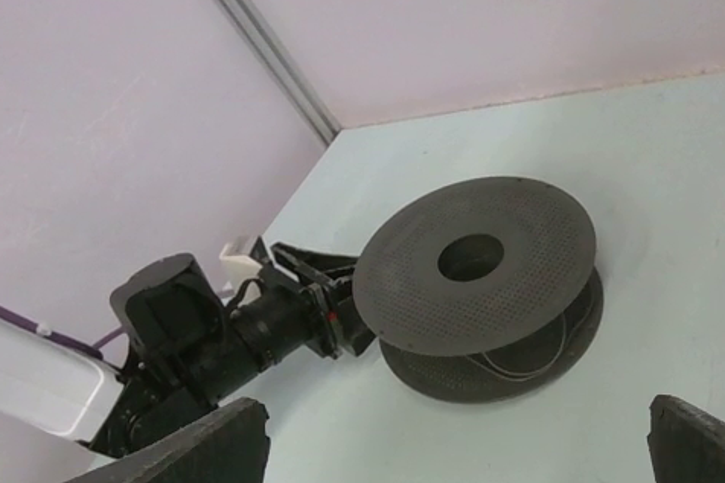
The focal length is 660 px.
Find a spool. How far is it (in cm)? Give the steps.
Pixel: (479, 284)
Edges: (371, 327), (594, 253)
Size in the image = √((594 - 371)² + (327 - 253)²) = 235 px
Physical size ≈ 18.5 cm
Depth = focal length · physical size / size in the image = 660 · 18.5 / 235 = 52.0 cm
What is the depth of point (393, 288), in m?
0.548
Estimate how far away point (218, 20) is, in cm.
91.3
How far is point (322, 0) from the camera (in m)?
0.854
